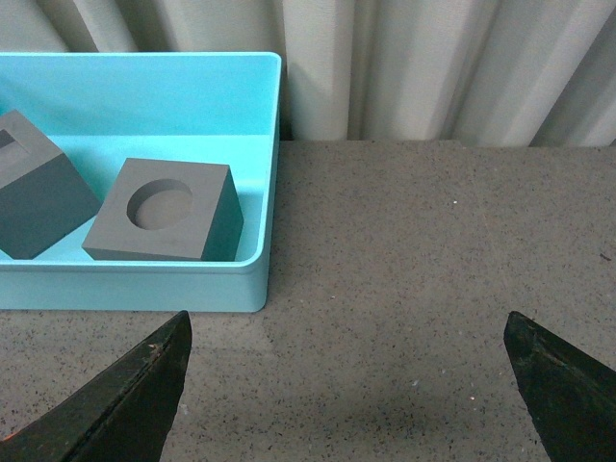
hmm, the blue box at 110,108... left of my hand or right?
Left.
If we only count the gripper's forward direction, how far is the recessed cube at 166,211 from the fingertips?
19.5 centimetres.
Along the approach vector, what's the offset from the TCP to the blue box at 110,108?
35.9 centimetres.
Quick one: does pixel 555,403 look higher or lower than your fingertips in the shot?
Lower.
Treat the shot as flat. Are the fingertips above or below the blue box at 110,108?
Below.
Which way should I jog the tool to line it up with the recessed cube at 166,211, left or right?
Left.
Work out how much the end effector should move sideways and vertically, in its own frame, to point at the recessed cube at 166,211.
12.1 centimetres to the left and 6.5 centimetres down.
